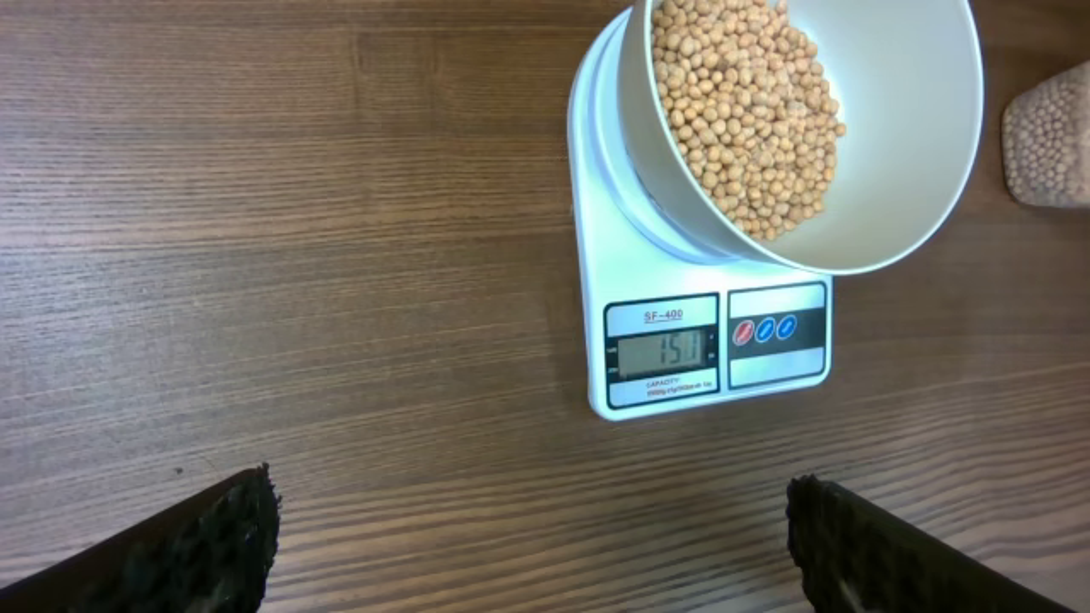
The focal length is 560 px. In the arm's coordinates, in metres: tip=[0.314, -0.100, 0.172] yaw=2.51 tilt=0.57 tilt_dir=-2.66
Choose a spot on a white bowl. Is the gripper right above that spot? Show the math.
White bowl: at (898, 48)
Spot straight below the gripper: (441, 392)
Error right in the picture ~ 0.206 m
Error up in the picture ~ 0.168 m
Picture right, in the arm's axes = (cos(yaw), sin(yaw)) = (cos(2.51), sin(2.51)) = (-0.807, 0.590)
Picture up, in the arm's axes = (-sin(yaw), cos(yaw)) = (-0.590, -0.807)
Move = error right * picture right + error up * picture up = 0.206 * (-0.807, 0.590) + 0.168 * (-0.590, -0.807) = (-0.265, -0.014) m
New position = tip + move = (0.314, -0.100) + (-0.265, -0.014) = (0.049, -0.114) m
Distance to move = sqrt((-0.265)**2 + (-0.014)**2) = 0.265 m
Lined up (within 0.02 m)? 0.265 >= 0.02, so no
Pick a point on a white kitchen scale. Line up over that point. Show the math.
White kitchen scale: at (705, 320)
Spot straight below the gripper: (441, 392)
Error right in the picture ~ 0.136 m
Error up in the picture ~ 0.036 m
Picture right, in the arm's axes = (cos(yaw), sin(yaw)) = (cos(2.51), sin(2.51)) = (-0.807, 0.590)
Picture up, in the arm's axes = (-sin(yaw), cos(yaw)) = (-0.590, -0.807)
Move = error right * picture right + error up * picture up = 0.136 * (-0.807, 0.590) + 0.036 * (-0.590, -0.807) = (-0.131, 0.051) m
New position = tip + move = (0.314, -0.100) + (-0.131, 0.051) = (0.183, -0.049) m
Distance to move = sqrt((-0.131)**2 + 0.051**2) = 0.141 m
Lined up to begin with (within 0.02 m)? 0.141 >= 0.02, so no
